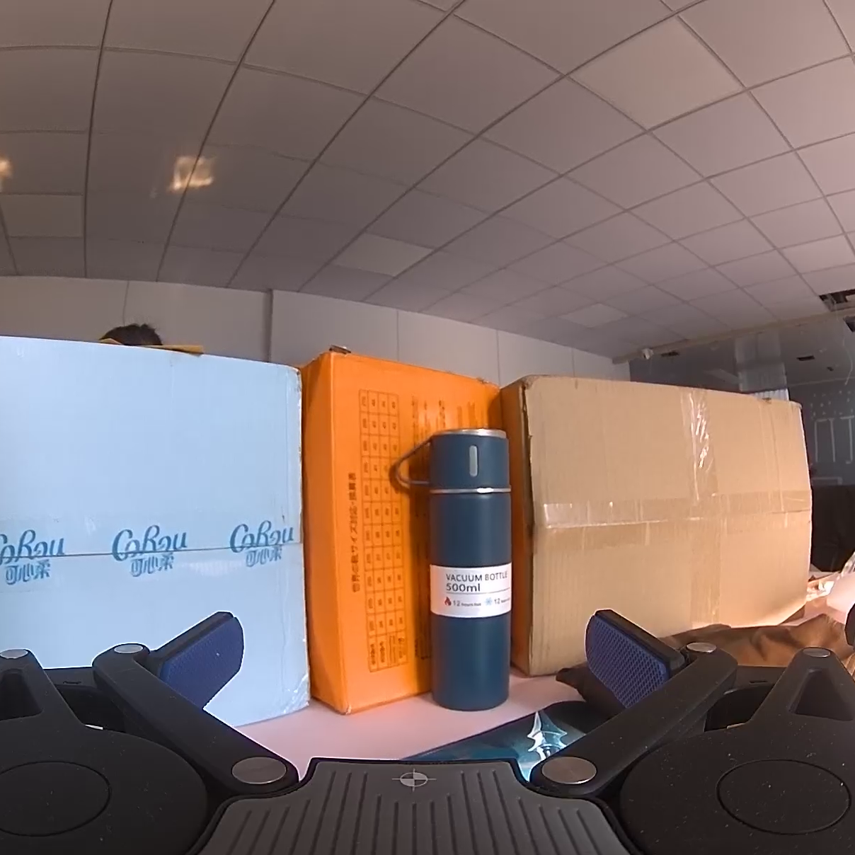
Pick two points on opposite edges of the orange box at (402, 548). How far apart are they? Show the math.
True size ≈ 27.9 cm
Opposite edges: (399, 363), (405, 698)
Size in the image = √((405 − 399)² + (698 − 363)²) = 335 px
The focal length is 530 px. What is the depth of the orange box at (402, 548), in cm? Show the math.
Distance from the camera = focal length × true size / size in the image = 530 × 27.9 / 335 = 44.1 cm
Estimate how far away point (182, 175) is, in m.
2.28
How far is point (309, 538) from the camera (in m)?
0.40
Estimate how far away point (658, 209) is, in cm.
266.9
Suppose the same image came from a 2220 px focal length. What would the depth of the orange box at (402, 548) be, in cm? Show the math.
Distance from the camera = focal length × true size / size in the image = 2220 × 27.9 / 335 = 184.9 cm
